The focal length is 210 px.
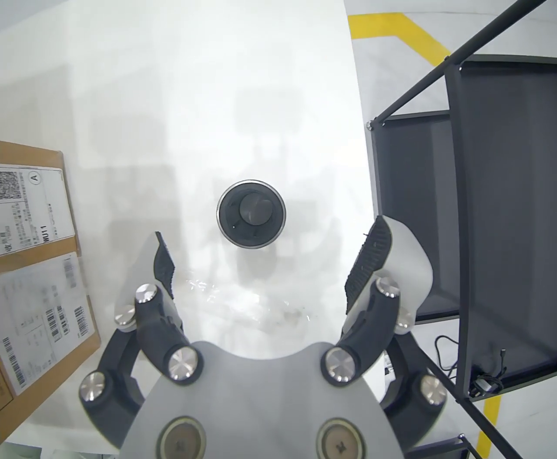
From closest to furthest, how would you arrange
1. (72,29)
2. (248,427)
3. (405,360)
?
(248,427) < (405,360) < (72,29)

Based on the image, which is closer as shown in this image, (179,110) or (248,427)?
(248,427)

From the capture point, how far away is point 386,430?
4.5 centimetres

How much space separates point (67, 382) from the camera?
9.76 inches

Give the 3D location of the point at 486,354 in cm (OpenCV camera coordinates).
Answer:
(52.5, 32.4, 44.1)

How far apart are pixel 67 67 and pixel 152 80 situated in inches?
3.98

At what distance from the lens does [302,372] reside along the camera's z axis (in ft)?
0.184

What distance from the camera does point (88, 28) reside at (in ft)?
0.645

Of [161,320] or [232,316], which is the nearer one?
[161,320]

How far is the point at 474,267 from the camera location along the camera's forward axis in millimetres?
420

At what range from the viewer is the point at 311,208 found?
0.218 meters

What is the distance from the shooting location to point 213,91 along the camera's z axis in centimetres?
20.5

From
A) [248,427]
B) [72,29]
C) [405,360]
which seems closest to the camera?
[248,427]

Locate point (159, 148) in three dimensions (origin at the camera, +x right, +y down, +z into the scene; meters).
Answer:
(-0.116, -0.075, 0.212)

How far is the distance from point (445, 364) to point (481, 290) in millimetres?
727

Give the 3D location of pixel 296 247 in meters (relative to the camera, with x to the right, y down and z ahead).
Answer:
(0.027, 0.028, 0.224)

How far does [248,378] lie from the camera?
5.5 cm

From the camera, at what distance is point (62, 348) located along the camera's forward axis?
189 millimetres

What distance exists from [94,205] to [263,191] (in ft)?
0.656

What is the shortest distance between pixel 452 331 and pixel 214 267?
1.131 m

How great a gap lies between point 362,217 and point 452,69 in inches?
17.52
